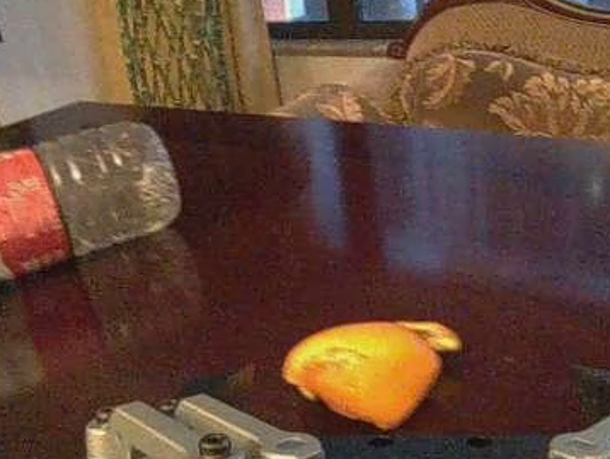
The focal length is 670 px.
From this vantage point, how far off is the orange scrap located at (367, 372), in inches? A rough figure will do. 8 inches
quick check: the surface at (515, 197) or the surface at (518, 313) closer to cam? the surface at (518, 313)
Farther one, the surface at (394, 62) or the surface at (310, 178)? the surface at (394, 62)
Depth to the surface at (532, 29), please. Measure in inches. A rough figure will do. 54 inches
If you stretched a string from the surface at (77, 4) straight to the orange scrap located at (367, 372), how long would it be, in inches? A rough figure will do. 93 inches
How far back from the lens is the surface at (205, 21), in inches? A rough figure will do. 72 inches
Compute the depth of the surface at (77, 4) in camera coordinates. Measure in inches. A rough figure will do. 91 inches
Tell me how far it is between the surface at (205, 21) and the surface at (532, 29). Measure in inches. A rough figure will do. 35 inches
